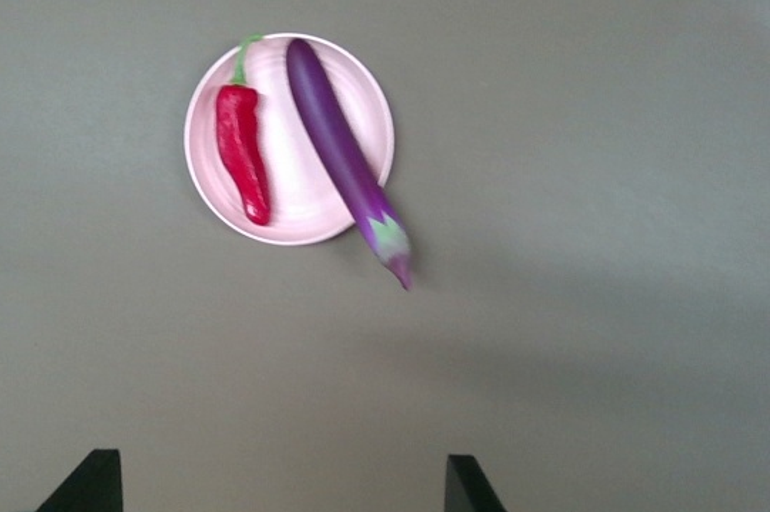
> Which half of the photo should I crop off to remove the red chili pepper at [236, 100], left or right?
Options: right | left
left
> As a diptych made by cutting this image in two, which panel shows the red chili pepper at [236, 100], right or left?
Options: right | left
left
